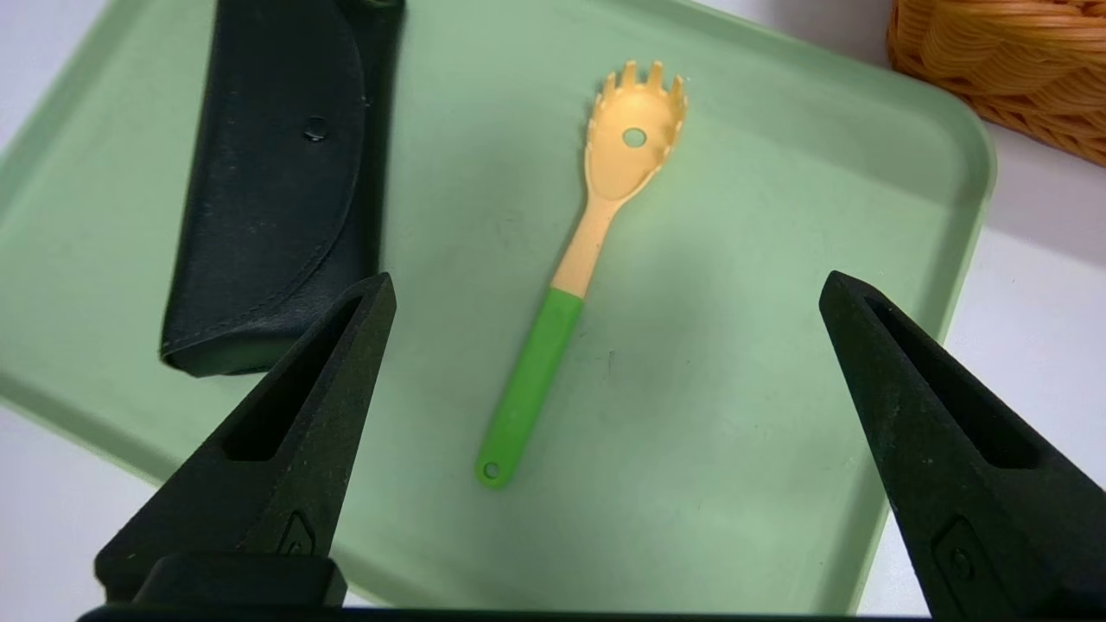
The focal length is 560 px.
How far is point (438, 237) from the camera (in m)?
0.233
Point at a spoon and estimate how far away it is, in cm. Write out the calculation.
Position in the image: (580, 258)
Edges: (512, 478), (656, 62)
Span in pixels = √((656 - 512)² + (478 - 62)²) = 440 px
Physical span ≈ 17.8 cm
Distance from the camera = focal length · physical span / span in pixels = 560 · 17.8 / 440 = 22.7 cm
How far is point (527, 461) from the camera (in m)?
0.211
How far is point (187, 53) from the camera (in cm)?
25.9
